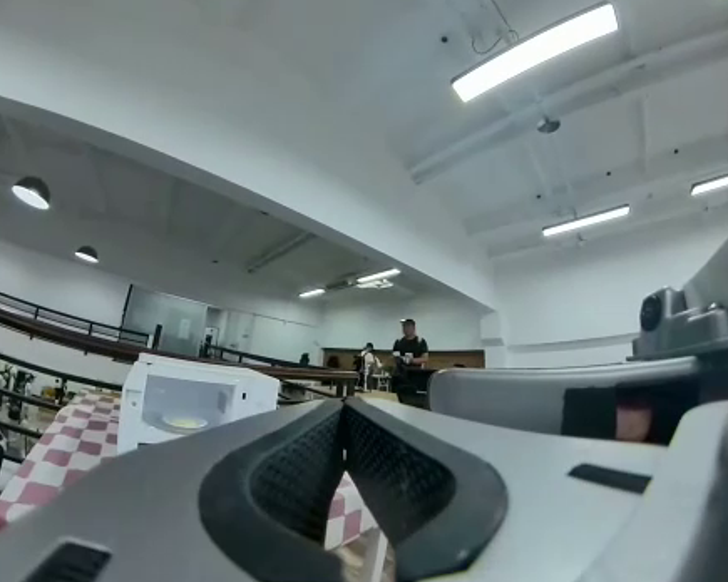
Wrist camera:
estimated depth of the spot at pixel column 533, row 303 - 4.2 m
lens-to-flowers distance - not in view
